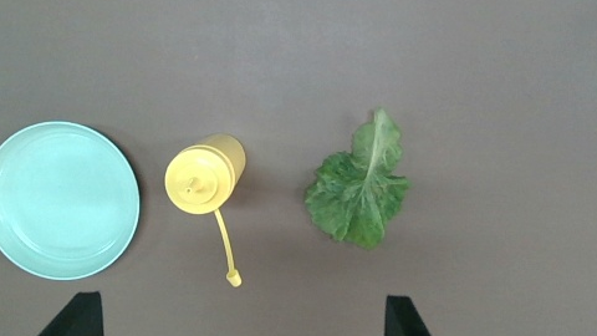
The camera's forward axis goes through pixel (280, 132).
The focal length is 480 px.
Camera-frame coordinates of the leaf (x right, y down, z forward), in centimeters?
(9.0, 8.0, 58.9)
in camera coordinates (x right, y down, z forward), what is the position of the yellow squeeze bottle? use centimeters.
(-6.9, 3.7, 43.9)
